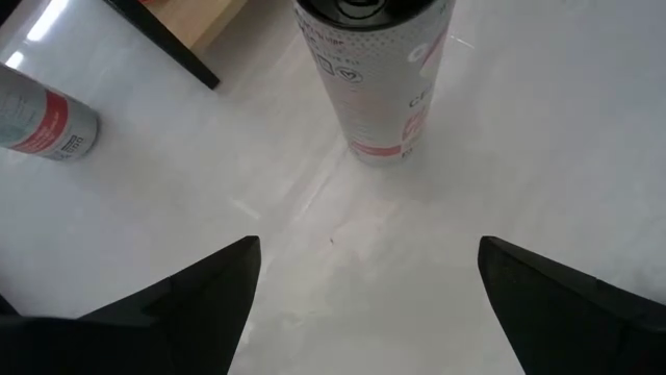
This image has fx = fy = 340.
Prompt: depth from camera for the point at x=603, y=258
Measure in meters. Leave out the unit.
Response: 0.216

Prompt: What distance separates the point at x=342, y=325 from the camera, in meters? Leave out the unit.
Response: 0.232

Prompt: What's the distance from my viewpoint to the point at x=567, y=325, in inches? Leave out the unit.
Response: 2.8

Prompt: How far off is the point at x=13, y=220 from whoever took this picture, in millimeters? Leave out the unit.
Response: 287

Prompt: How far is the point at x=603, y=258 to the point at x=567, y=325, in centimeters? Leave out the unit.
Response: 19.3

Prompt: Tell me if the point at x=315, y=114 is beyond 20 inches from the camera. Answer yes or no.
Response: No.

